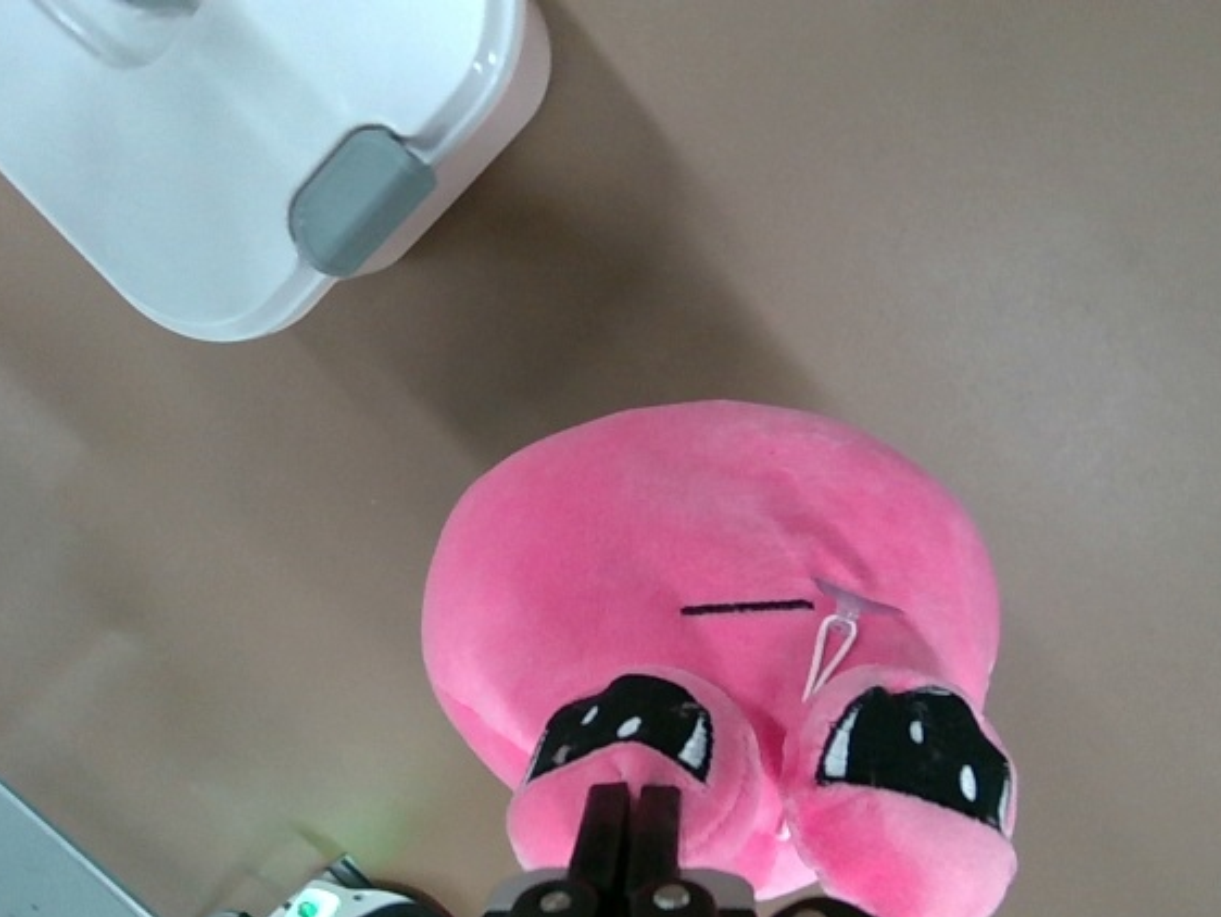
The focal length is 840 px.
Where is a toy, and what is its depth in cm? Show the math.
Location: (705, 568)
Edge pixels: (424, 596), (986, 698)
Size in the image = √((986 − 424)² + (698 − 596)²) = 571 px
Physical size ≈ 15.4 cm
Depth = focal length × physical size / size in the image = 840 × 15.4 / 571 = 22.7 cm
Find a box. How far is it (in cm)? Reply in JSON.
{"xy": [274, 174], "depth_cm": 35.5}
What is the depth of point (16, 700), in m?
0.68
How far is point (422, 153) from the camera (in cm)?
34.8
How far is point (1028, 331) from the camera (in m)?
0.47
